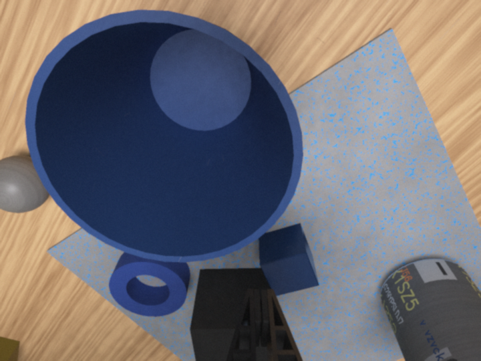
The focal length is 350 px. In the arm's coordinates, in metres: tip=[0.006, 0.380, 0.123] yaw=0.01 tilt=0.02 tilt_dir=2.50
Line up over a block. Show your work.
Block: pixel (287, 260)
Going straight down, the gripper lands at: (255, 178)
Error right in the picture ≈ 0.022 m
Error up in the picture ≈ -0.041 m
Picture right, in the arm's axes = (cos(yaw), sin(yaw)) = (cos(0.01), sin(0.01)) = (1.000, 0.010)
Picture up, in the arm's axes = (-sin(yaw), cos(yaw)) = (-0.010, 1.000)
Move = error right × picture right + error up × picture up = 0.022 × (1.000, 0.010) + (-0.041) × (-0.010, 1.000) = (0.022, -0.041) m
Goal = tip + move = (0.006, 0.380) + (0.022, -0.041) = (0.028, 0.339) m
Length of the move = √(0.022² + (-0.041)²) = 0.047 m
Lined up before moving (within 0.02 m)? 0.047 ≥ 0.02, so no
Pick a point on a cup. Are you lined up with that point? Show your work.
Cup: pixel (164, 136)
Going straight down, the gripper lands at: (255, 178)
Error right in the picture ≈ -0.053 m
Error up in the picture ≈ 0.039 m
Picture right, in the arm's axes = (cos(yaw), sin(yaw)) = (cos(0.01), sin(0.01)) = (1.000, 0.010)
Picture up, in the arm's axes = (-sin(yaw), cos(yaw)) = (-0.010, 1.000)
Move = error right × picture right + error up × picture up = -0.053 × (1.000, 0.010) + 0.039 × (-0.010, 1.000) = (-0.053, 0.038) m
Goal = tip + move = (0.006, 0.380) + (-0.053, 0.038) = (-0.047, 0.418) m
Length of the move = √((-0.053)² + 0.038²) = 0.065 m
Lined up (within 0.02 m)? 0.065 ≥ 0.02, so no
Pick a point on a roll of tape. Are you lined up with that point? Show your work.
Roll of tape: pixel (145, 293)
Going straight down, the gripper lands at: (255, 178)
Error right in the picture ≈ -0.082 m
Error up in the picture ≈ -0.101 m
Picture right, in the arm's axes = (cos(yaw), sin(yaw)) = (cos(0.01), sin(0.01)) = (1.000, 0.010)
Picture up, in the arm's axes = (-sin(yaw), cos(yaw)) = (-0.010, 1.000)
Move = error right × picture right + error up × picture up = -0.082 × (1.000, 0.010) + (-0.101) × (-0.010, 1.000) = (-0.081, -0.102) m
Goal = tip + move = (0.006, 0.380) + (-0.081, -0.102) = (-0.075, 0.278) m
Length of the move = √((-0.081)² + (-0.102)²) = 0.130 m
Lined up (within 0.02 m)? 0.130 ≥ 0.02, so no
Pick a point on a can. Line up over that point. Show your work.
Can: pixel (434, 311)
Going straight down, the gripper lands at: (255, 178)
Error right in the picture ≈ 0.116 m
Error up in the picture ≈ -0.066 m
Picture right, in the arm's axes = (cos(yaw), sin(yaw)) = (cos(0.01), sin(0.01)) = (1.000, 0.010)
Picture up, in the arm's axes = (-sin(yaw), cos(yaw)) = (-0.010, 1.000)
Move = error right × picture right + error up × picture up = 0.116 × (1.000, 0.010) + (-0.066) × (-0.010, 1.000) = (0.117, -0.065) m
Goal = tip + move = (0.006, 0.380) + (0.117, -0.065) = (0.123, 0.315) m
Length of the move = √(0.117² + (-0.065)²) = 0.134 m
Lined up before moving (within 0.02 m)? 0.134 ≥ 0.02, so no
